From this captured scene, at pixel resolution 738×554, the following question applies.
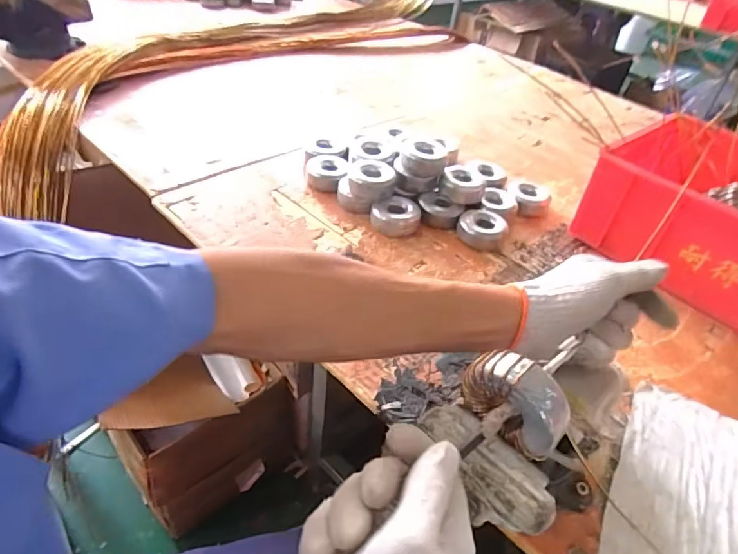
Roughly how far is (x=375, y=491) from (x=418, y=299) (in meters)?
0.141

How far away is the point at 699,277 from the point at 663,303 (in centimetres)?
32.3

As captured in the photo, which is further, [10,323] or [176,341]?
[176,341]

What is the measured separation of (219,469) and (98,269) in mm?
877

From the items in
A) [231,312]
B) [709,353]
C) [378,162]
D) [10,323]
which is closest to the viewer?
[10,323]

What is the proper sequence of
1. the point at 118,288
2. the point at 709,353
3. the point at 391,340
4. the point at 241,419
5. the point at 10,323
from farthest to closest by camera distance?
the point at 241,419 → the point at 709,353 → the point at 391,340 → the point at 118,288 → the point at 10,323

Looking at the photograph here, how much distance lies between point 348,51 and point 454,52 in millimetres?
313

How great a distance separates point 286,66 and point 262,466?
992mm

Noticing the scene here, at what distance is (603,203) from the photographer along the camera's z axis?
0.698 meters

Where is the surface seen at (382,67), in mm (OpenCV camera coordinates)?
(37, -555, 1304)

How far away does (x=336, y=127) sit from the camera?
103.4cm

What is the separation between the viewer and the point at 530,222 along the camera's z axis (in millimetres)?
798

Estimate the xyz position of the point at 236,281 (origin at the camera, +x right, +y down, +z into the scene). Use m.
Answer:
(-0.092, 0.003, 0.339)

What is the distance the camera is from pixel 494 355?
0.356 m

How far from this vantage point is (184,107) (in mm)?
1045

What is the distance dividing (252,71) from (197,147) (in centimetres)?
42.5

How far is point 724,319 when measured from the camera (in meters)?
0.661

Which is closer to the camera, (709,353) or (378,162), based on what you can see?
(709,353)

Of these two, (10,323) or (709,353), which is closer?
(10,323)

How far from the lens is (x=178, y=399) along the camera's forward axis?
3.275 feet

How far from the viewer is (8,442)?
259mm

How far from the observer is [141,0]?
65.08 inches

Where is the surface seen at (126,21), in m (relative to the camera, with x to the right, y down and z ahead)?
(-0.837, -0.882, 1.700)
